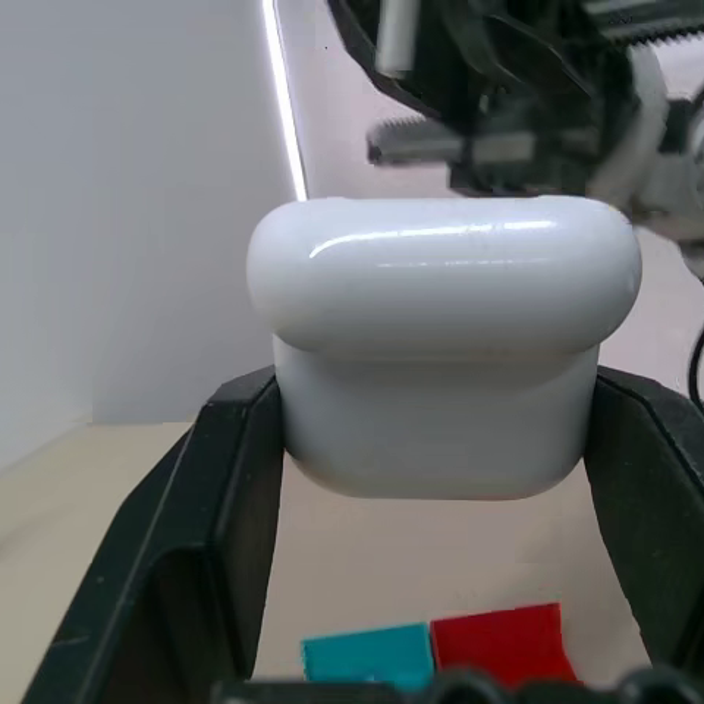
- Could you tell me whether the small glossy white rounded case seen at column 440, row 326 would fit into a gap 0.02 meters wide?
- no
